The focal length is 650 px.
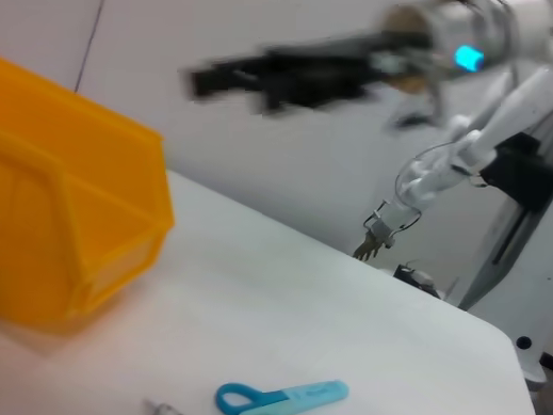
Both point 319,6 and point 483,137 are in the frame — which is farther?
point 483,137

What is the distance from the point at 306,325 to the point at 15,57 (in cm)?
46.7

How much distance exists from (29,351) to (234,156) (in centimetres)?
48.5

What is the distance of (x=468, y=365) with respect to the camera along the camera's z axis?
0.638 metres

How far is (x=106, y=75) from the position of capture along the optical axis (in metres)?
0.821

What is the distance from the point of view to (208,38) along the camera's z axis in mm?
795

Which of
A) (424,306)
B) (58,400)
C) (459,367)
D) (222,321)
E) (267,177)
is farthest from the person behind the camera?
(267,177)

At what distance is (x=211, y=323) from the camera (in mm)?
507

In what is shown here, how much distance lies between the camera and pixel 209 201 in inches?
30.08

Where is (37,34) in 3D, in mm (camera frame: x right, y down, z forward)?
(-277, -200, 757)

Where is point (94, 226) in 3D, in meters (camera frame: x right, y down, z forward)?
(-0.139, 0.015, 0.493)

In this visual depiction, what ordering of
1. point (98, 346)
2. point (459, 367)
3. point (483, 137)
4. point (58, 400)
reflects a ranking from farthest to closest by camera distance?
point (483, 137), point (459, 367), point (98, 346), point (58, 400)

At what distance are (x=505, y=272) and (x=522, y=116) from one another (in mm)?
472

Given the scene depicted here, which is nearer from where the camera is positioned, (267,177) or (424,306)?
(424,306)

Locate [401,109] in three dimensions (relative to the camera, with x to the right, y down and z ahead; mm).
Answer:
(152, -119, 804)

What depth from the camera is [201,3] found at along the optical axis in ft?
2.566

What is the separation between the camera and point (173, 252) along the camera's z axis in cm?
59.8

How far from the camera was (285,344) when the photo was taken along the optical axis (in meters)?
0.527

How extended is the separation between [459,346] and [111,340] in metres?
0.388

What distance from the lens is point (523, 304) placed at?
6.316 ft

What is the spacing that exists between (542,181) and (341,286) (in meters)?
1.328

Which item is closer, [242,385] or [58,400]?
[58,400]

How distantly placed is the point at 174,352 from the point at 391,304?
0.315 meters
